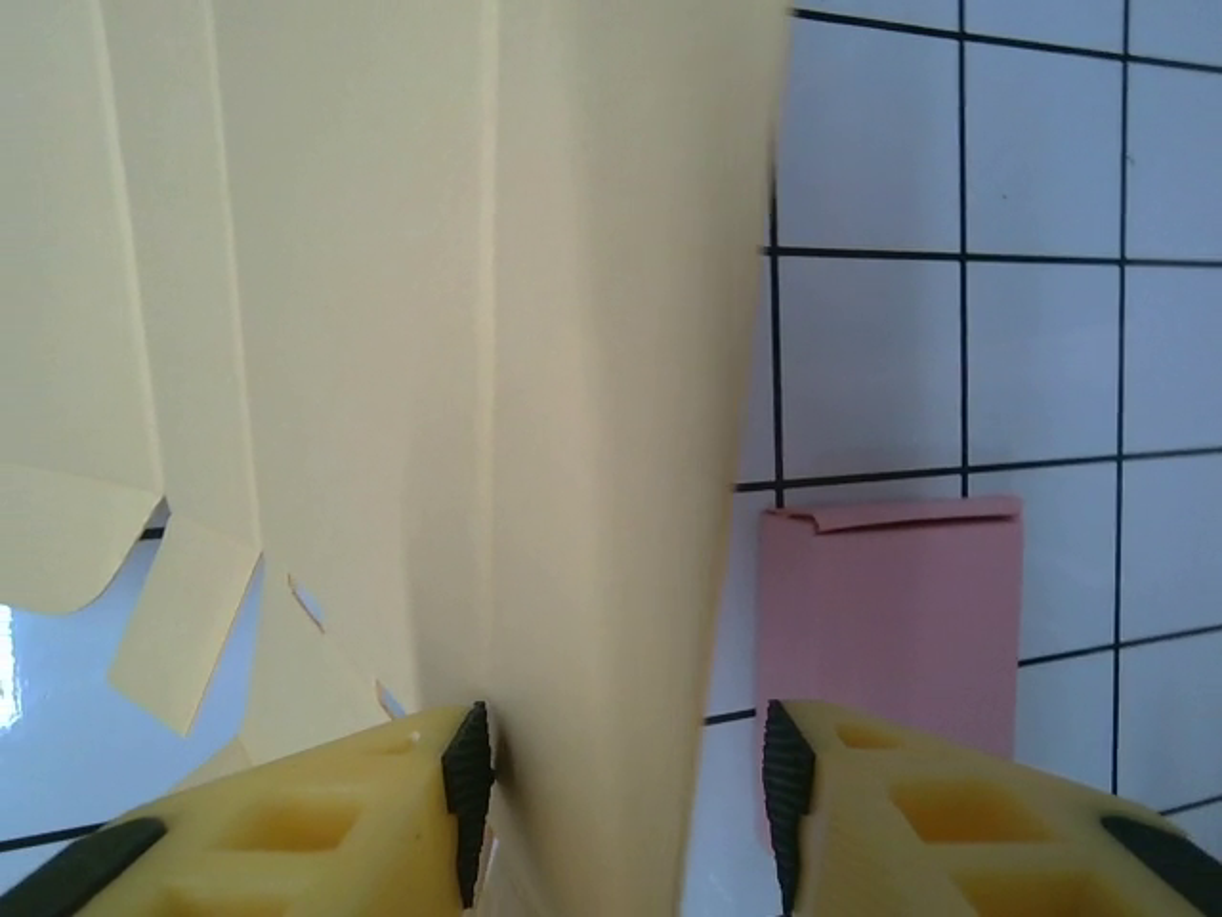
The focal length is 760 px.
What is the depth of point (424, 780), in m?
0.071
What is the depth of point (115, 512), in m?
0.187
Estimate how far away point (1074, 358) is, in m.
0.374
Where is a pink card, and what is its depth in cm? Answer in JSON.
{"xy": [888, 612], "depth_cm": 29.9}
